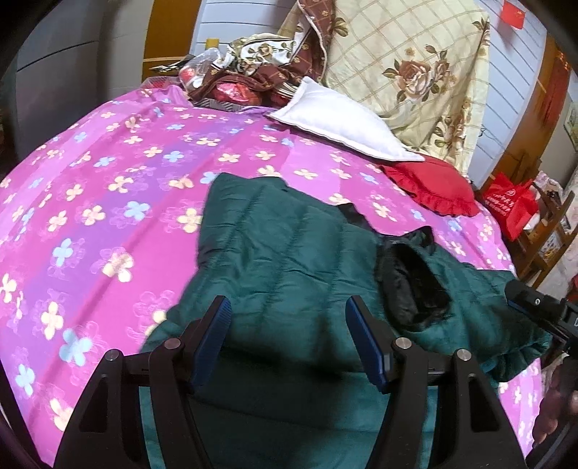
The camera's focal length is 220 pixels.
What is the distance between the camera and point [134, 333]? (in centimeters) 15.1 centimeters
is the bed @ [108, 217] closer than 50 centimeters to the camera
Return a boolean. True
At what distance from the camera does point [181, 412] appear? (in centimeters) 4.2 centimeters
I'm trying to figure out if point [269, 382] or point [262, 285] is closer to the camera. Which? Point [269, 382]
